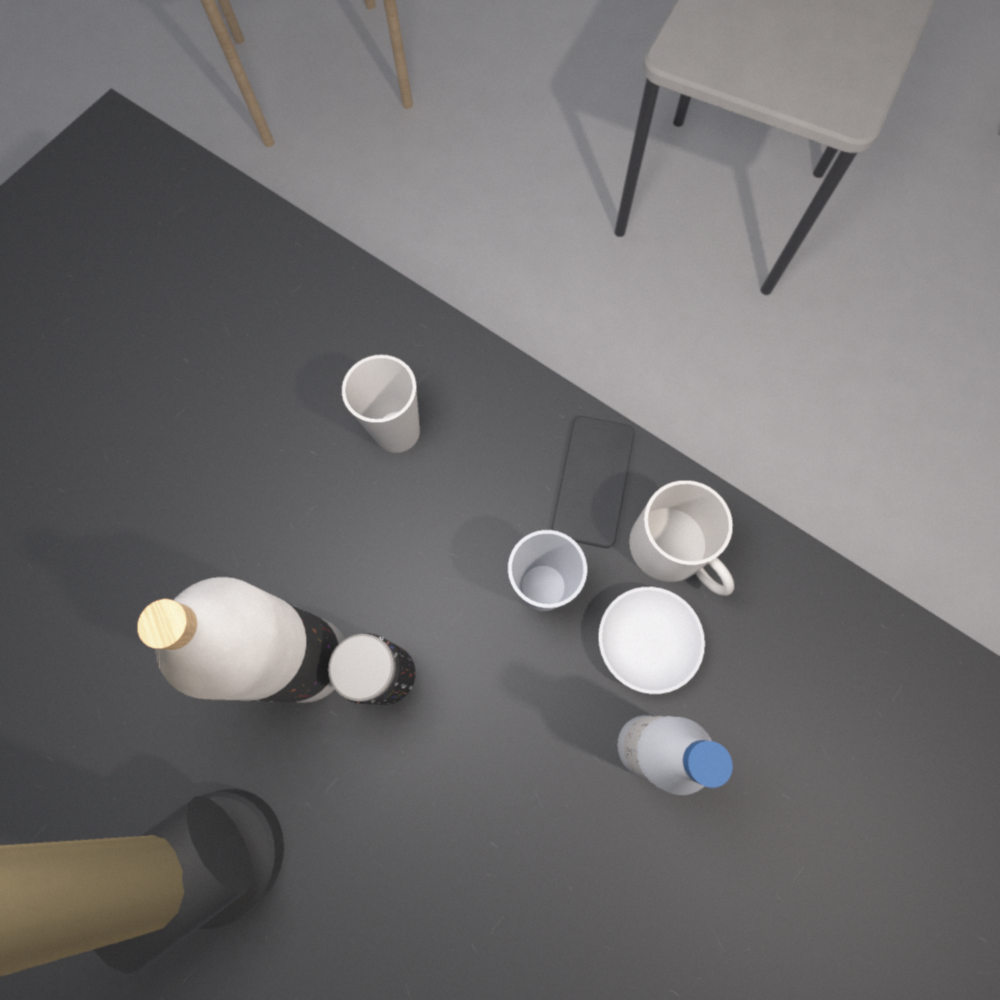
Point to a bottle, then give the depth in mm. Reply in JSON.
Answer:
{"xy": [240, 644], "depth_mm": 470}

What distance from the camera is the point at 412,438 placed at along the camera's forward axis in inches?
30.17

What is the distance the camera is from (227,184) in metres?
0.905

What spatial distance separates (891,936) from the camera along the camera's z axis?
633 millimetres

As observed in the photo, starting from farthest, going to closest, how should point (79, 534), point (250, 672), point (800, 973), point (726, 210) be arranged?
point (726, 210) > point (79, 534) > point (800, 973) > point (250, 672)

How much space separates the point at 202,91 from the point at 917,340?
1942 millimetres

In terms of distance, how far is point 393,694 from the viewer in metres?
0.628

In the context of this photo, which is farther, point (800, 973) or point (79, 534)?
point (79, 534)

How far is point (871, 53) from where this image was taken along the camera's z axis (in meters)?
1.234

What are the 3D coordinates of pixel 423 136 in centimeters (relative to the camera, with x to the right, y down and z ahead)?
(-20.1, -95.4, 177.7)

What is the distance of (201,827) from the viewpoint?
55.1 centimetres

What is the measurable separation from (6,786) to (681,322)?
4.863 ft

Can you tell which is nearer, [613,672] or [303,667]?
[303,667]

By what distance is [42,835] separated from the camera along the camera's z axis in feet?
2.209

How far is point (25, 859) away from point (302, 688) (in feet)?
0.792

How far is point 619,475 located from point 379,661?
0.341 m

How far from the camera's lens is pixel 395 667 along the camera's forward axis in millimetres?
600

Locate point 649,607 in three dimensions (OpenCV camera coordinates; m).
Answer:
(0.159, 0.114, 0.719)
